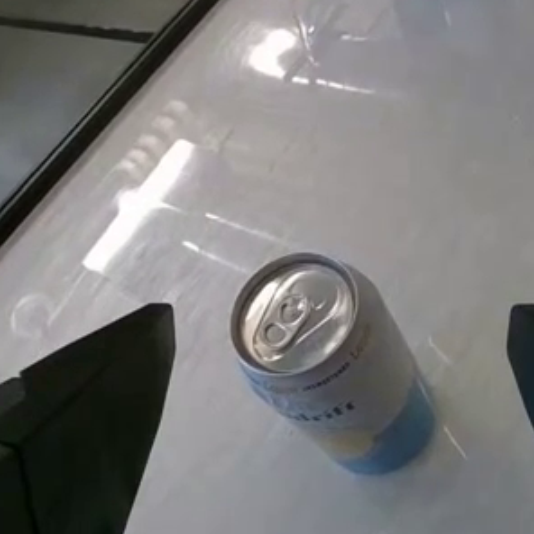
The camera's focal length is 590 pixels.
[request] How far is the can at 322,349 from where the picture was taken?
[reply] approximately 21.5cm
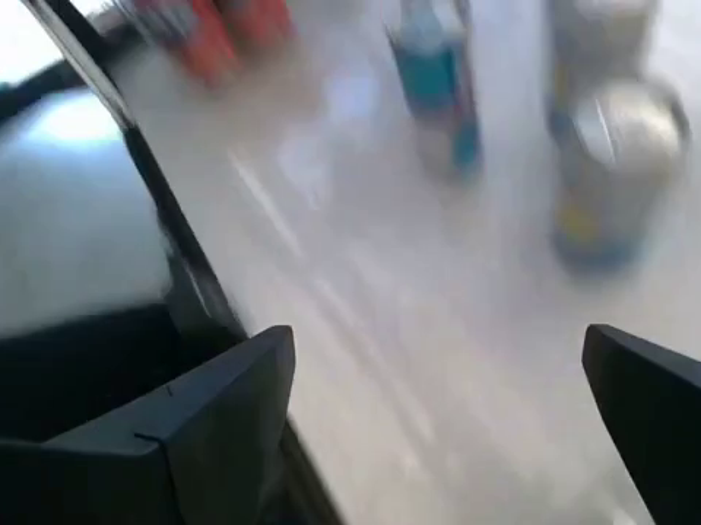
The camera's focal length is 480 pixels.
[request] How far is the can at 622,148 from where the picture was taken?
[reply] approximately 23.3cm
